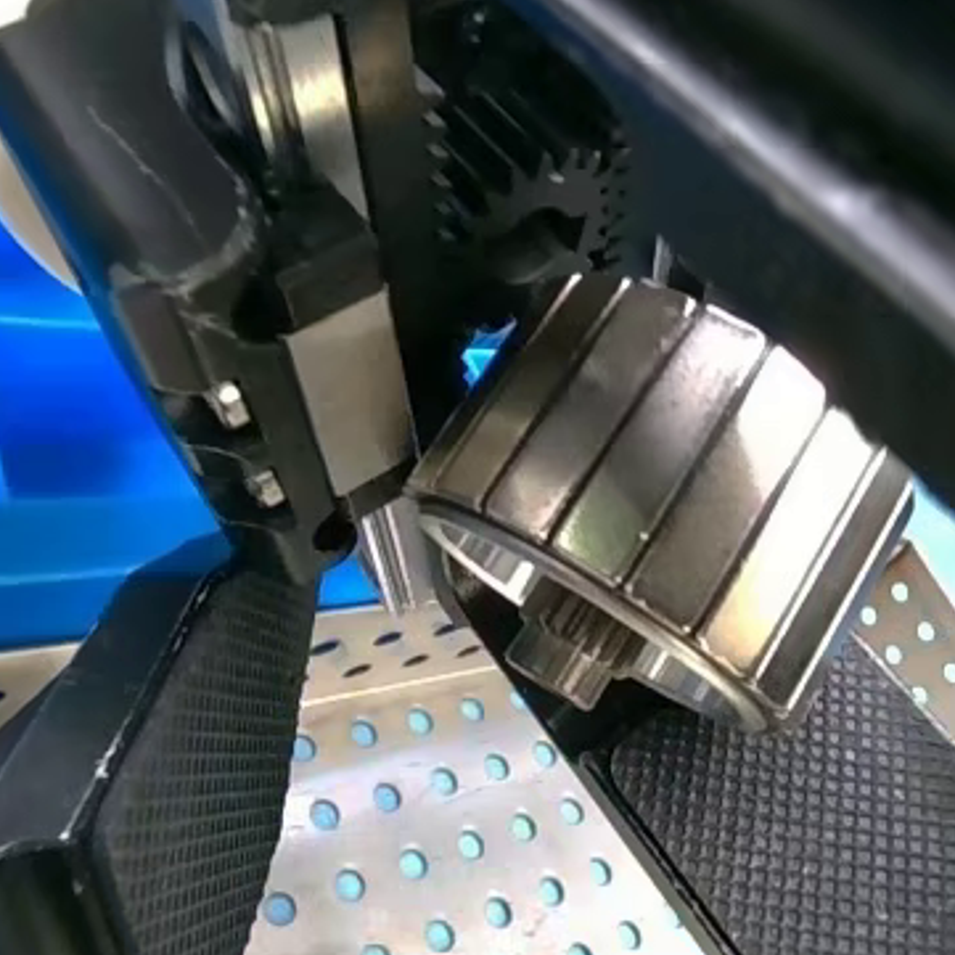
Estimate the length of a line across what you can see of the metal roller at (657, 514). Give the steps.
Real size: about 3.1 cm
Opposite edges: (478, 389), (832, 636)
Apparent size = sqrt((832 - 478)^2 + (636 - 389)^2) = 432 px
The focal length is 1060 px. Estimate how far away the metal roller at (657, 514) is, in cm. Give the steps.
Depth = focal length * real size / apparent size = 1060 * 3.1 / 432 = 7.6 cm
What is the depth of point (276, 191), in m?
0.064
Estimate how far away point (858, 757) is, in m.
0.086
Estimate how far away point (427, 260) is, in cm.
7.3
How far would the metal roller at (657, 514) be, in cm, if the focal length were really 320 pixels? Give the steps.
Depth = focal length * real size / apparent size = 320 * 3.1 / 432 = 2.3 cm
